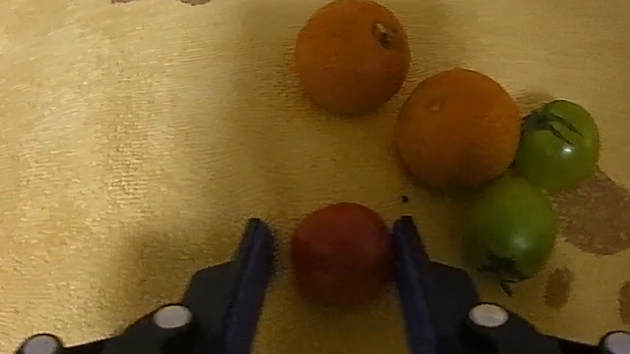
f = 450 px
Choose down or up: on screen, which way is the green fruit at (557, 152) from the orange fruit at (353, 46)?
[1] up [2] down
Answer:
[2] down
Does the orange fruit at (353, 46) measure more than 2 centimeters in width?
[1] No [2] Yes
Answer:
[2] Yes
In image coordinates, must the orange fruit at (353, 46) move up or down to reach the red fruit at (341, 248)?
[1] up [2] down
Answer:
[2] down
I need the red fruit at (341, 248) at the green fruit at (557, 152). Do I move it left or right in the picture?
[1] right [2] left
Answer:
[1] right
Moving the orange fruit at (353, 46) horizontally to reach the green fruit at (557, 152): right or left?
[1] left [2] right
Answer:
[2] right
